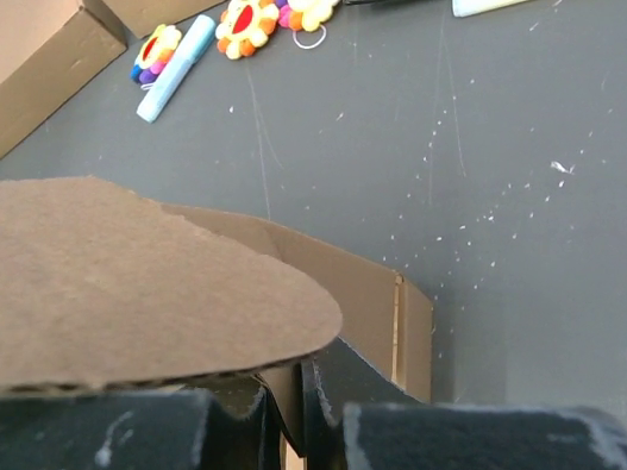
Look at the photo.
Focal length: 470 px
What is the distance between the camera and the point at (530,7)? -> 0.318 m
Is the point at (43,110) less than 1.3 m from the camera? Write 1 for yes and 0 for no. -> 1
Checking: how far is the point at (204,60) from my camera right now? -> 0.460 m
What's the camera depth reading for the point at (625,264)? -> 0.247 m
